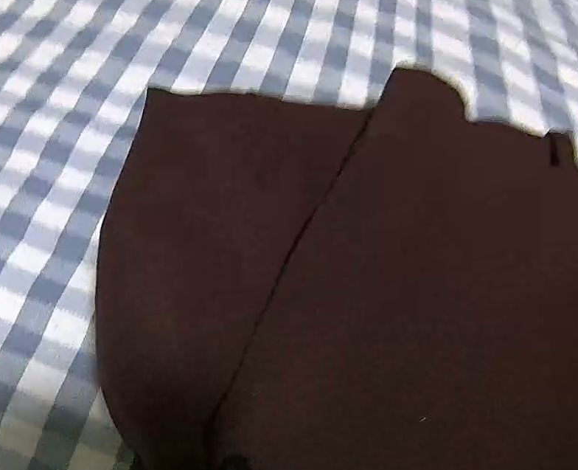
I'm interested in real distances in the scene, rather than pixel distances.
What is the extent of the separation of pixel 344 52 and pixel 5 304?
0.26m

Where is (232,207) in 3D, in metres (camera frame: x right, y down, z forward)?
(-0.023, -0.011, 0.224)

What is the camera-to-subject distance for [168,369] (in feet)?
0.59

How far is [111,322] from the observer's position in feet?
0.61

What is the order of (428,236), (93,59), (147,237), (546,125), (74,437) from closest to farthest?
(74,437)
(147,237)
(428,236)
(93,59)
(546,125)

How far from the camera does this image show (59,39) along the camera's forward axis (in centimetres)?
29.6

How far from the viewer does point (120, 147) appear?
25.9cm

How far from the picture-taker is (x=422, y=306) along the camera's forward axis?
0.22 metres

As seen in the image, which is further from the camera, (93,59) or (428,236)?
(93,59)

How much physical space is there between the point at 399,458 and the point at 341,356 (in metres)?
0.04

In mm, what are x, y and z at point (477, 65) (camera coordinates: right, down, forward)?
(144, -131, 386)

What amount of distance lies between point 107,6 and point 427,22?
23.7cm

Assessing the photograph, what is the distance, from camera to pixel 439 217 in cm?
24.5

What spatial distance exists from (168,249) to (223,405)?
0.208 feet

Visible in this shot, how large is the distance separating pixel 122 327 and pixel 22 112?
14.6 centimetres

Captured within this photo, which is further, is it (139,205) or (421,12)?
(421,12)

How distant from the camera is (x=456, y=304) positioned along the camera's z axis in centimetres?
22.3

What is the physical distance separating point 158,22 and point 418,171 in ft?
0.61

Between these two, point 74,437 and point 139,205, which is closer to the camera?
point 74,437

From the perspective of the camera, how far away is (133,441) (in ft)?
0.54

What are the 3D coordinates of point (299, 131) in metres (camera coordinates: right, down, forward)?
(0.006, -0.049, 0.260)

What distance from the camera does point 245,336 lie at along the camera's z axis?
0.639 feet

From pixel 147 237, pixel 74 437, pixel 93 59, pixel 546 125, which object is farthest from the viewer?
pixel 546 125
